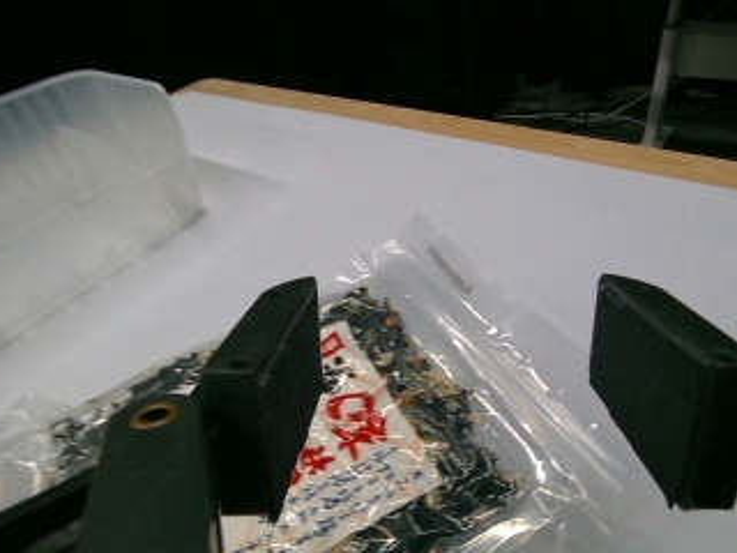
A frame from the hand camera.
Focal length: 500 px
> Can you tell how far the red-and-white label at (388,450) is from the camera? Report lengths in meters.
The camera is 0.19 m from the red-and-white label at (388,450).
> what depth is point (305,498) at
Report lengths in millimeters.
I'd say 183 mm.
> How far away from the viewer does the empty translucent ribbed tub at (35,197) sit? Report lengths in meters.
0.42 m from the camera.
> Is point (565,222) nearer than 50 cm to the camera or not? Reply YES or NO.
YES
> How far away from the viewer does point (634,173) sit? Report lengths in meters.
Close to 0.33 m.
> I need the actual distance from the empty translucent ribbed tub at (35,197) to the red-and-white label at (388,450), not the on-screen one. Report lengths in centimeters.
approx 37 cm
